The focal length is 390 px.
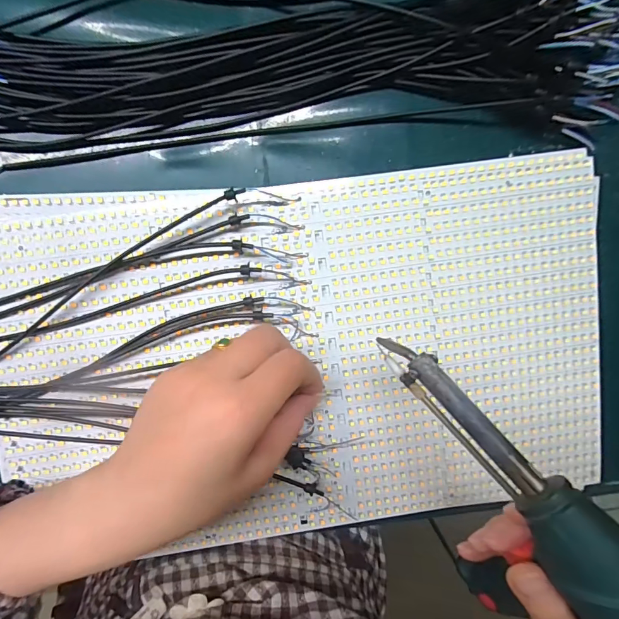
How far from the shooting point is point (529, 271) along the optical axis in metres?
0.287

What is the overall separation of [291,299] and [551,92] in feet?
0.664

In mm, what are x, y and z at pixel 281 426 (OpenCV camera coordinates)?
(-17, 67, 211)

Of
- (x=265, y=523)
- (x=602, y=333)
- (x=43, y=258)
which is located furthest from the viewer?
(x=602, y=333)

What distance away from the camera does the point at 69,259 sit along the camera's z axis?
23.8 centimetres

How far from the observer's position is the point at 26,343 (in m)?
0.233

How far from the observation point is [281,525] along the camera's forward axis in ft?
0.878

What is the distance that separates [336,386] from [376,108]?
0.185 metres

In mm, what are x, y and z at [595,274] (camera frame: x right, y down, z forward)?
(197, -22, 292)

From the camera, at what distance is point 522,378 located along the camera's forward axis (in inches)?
11.36

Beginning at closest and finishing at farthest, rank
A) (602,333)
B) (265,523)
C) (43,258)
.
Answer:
(43,258), (265,523), (602,333)

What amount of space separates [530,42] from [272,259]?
0.198 metres

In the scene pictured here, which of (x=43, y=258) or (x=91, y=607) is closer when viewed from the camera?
(x=43, y=258)

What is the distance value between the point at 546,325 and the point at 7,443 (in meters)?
0.380

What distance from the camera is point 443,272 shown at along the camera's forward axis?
277 millimetres

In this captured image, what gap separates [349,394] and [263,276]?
0.102m

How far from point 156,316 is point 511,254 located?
0.244 meters

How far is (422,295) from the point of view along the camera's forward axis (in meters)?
0.275

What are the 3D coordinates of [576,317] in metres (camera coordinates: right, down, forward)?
(0.186, 0.008, 0.292)

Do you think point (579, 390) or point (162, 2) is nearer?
point (162, 2)

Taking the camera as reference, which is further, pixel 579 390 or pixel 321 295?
pixel 579 390

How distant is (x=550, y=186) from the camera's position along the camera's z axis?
28.6cm

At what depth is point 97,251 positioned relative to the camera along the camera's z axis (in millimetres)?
242
